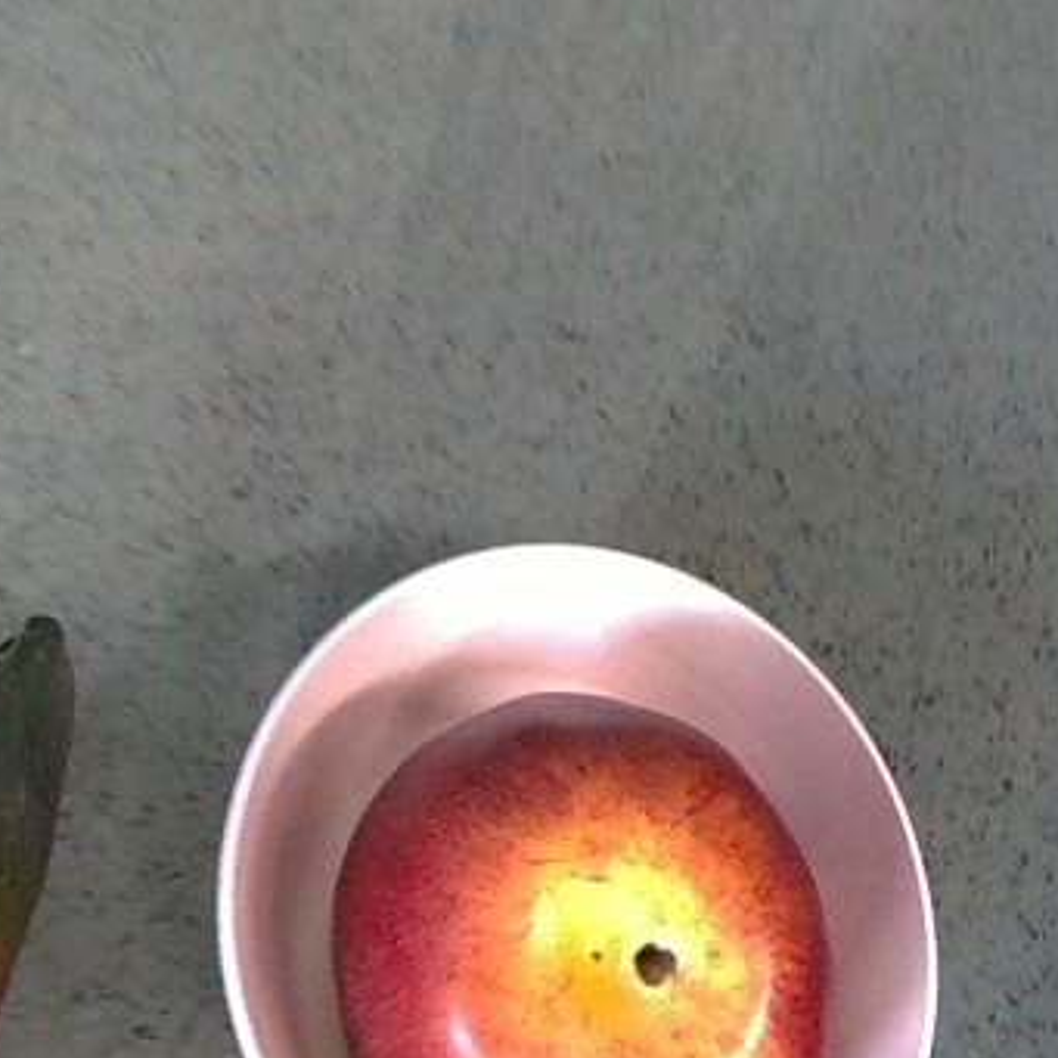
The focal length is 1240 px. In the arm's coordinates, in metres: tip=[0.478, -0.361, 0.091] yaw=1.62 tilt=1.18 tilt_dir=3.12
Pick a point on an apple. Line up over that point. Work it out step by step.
Apple: at (581, 929)
Spot straight below the gripper: (379, 958)
Offset right in the image ≈ 0.026 m
Offset up in the image ≈ 0.002 m
Image right, in the arm's axes = (cos(yaw), sin(yaw)) = (cos(1.62), sin(1.62)) = (-0.049, 0.999)
Image up, in the arm's axes = (-sin(yaw), cos(yaw)) = (-0.999, -0.049)
Move = offset right × image right + offset up × image up = 0.026 × (-0.049, 0.999) + 0.002 × (-0.999, -0.049) = (-0.003, 0.026) m
Target = tip + move = (0.478, -0.361) + (-0.003, 0.026) = (0.475, -0.335) m
Distance to move = √((-0.003)² + 0.026²) = 0.026 m
Already lined up (within 0.02 m)? 0.026 ≥ 0.02, so no
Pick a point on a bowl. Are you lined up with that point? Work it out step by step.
Bowl: at (485, 628)
Spot straight below the gripper: (379, 958)
Offset right in the image ≈ 0.020 m
Offset up in the image ≈ 0.061 m
Image right, in the arm's axes = (cos(yaw), sin(yaw)) = (cos(1.62), sin(1.62)) = (-0.049, 0.999)
Image up, in the arm's axes = (-sin(yaw), cos(yaw)) = (-0.999, -0.049)
Move = offset right × image right + offset up × image up = 0.020 × (-0.049, 0.999) + 0.061 × (-0.999, -0.049) = (-0.062, 0.017) m
Target = tip + move = (0.478, -0.361) + (-0.062, 0.017) = (0.416, -0.344) m
Distance to move = √((-0.062)² + 0.017²) = 0.064 m
Lined up (within 0.02 m)? 0.064 ≥ 0.02, so no
